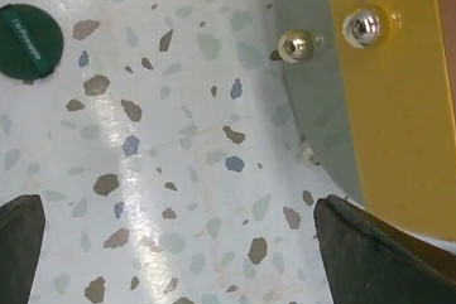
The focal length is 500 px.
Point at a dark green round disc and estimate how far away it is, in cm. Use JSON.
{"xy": [24, 38], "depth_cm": 33.1}
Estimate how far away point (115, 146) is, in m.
0.360
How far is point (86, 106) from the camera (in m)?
0.354
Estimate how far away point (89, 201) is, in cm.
35.7
